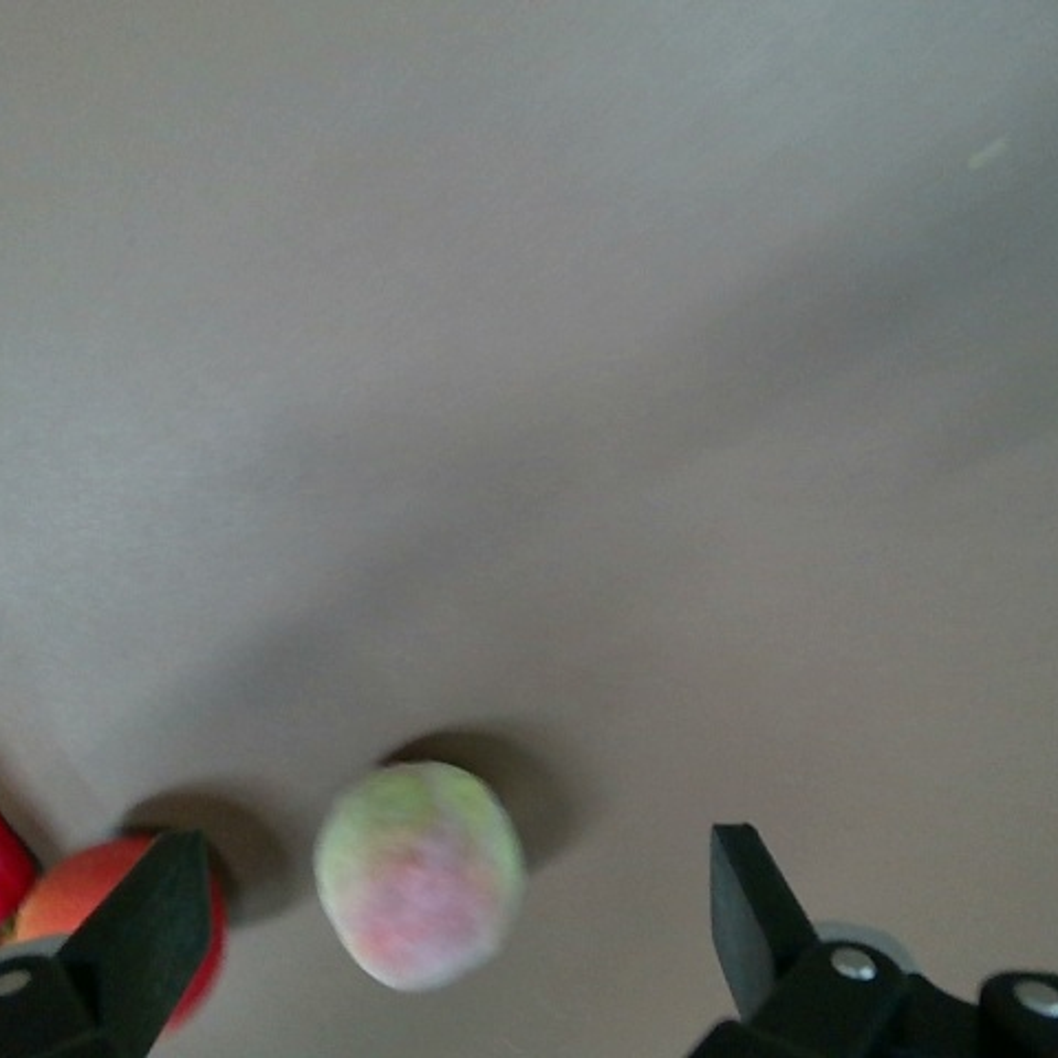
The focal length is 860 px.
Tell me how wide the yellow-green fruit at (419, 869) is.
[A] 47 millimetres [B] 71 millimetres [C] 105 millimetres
B
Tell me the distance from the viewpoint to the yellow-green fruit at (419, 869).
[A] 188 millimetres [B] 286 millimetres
B
